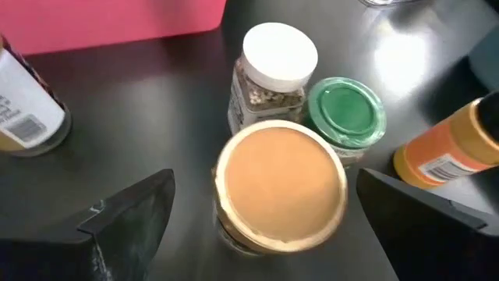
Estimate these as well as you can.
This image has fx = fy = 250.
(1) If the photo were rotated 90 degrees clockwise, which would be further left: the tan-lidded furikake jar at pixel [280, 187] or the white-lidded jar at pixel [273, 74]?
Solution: The tan-lidded furikake jar
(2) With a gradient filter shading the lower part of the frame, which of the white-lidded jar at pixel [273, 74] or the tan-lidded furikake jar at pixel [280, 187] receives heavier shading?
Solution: The tan-lidded furikake jar
